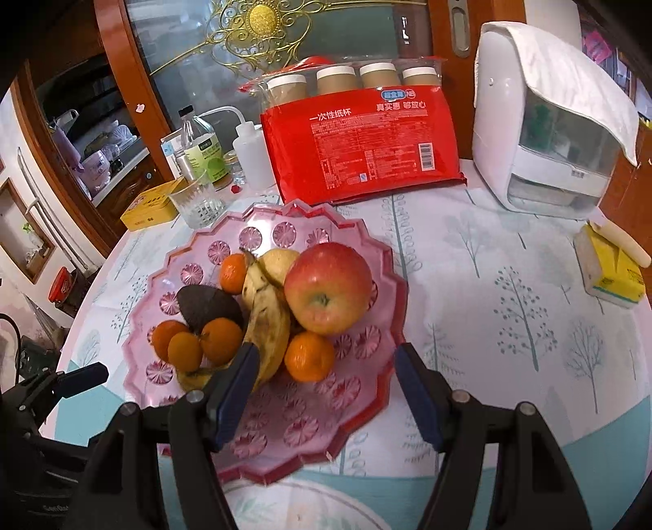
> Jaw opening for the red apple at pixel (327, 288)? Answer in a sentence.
My estimate is 0.064m.
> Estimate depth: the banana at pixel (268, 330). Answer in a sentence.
I'd say 0.174m.
